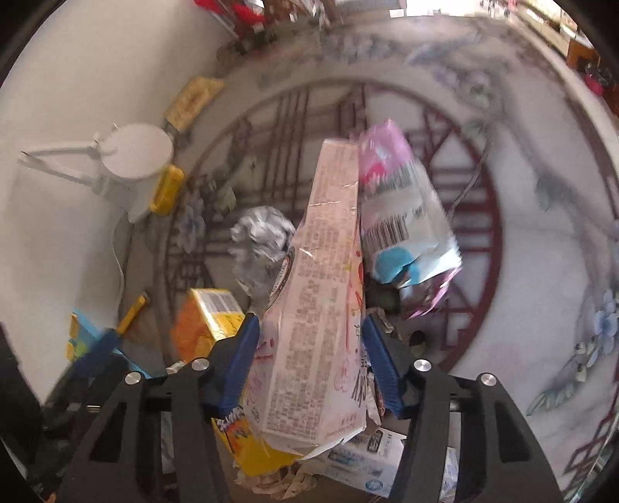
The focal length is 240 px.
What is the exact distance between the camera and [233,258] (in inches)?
10.35

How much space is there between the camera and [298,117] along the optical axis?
0.268 metres

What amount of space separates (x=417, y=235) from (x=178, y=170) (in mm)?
393

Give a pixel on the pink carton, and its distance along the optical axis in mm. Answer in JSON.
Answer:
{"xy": [317, 310], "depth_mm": 109}

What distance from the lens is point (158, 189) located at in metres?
0.344

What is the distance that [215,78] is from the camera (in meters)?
0.433

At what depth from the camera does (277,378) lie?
9.3 cm

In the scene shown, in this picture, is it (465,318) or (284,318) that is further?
(465,318)

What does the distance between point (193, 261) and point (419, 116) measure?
32.9cm

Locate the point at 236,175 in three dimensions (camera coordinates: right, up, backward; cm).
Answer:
(-9.7, 11.3, -29.1)

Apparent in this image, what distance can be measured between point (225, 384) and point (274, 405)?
0.030m

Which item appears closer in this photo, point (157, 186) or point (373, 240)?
point (373, 240)

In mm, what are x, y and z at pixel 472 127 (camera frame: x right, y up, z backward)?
(166, 136, -172)

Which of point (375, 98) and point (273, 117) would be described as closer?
point (375, 98)

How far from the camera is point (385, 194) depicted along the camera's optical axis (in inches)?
5.68

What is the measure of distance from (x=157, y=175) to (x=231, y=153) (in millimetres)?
189

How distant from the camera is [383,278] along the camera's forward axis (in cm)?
13.4

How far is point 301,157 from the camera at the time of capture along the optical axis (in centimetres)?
25.0
